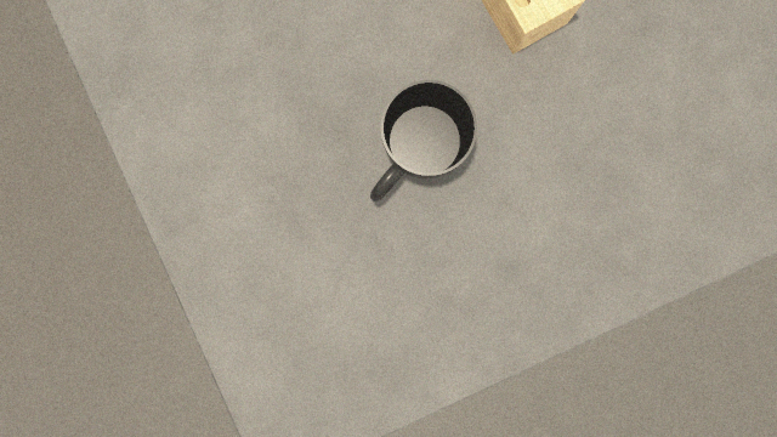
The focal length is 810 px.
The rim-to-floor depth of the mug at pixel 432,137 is 3 inches.
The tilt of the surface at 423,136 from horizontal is 0 degrees.
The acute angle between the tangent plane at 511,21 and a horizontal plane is 89 degrees.
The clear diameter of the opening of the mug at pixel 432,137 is 3 inches.
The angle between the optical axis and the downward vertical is 3 degrees.
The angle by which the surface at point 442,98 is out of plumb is 4 degrees.
